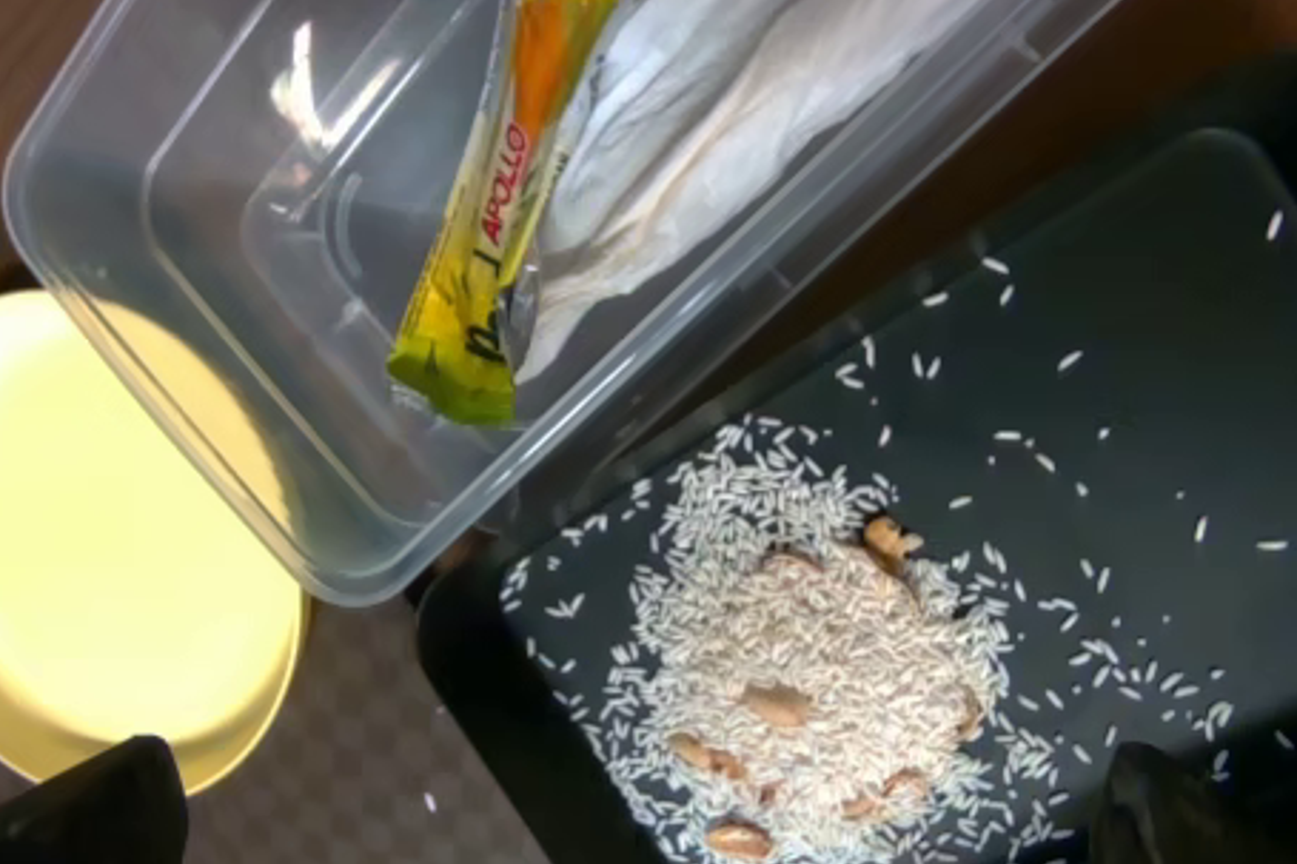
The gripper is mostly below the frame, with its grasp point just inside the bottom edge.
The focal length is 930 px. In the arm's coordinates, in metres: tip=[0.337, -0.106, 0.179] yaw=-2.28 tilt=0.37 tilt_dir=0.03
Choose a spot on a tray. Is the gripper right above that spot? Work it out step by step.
Tray: pixel (1278, 329)
Spot straight below the gripper: (789, 505)
Gap right in the picture ≈ 0.120 m
Gap up in the picture ≈ 0.052 m
Picture right, in the arm's axes = (cos(yaw), sin(yaw)) = (cos(-2.28), sin(-2.28)) = (-0.651, -0.759)
Picture up, in the arm's axes = (-sin(yaw), cos(yaw)) = (0.759, -0.651)
Move = gap right · picture right + gap up · picture up = 0.120 · (-0.651, -0.759) + 0.052 · (0.759, -0.651) = (-0.039, -0.125) m
Goal = tip + move = (0.337, -0.106) + (-0.039, -0.125) = (0.298, -0.231) m
Length of the move = √((-0.039)² + (-0.125)²) = 0.131 m
Lined up (within 0.02 m)? 0.131 ≥ 0.02, so no
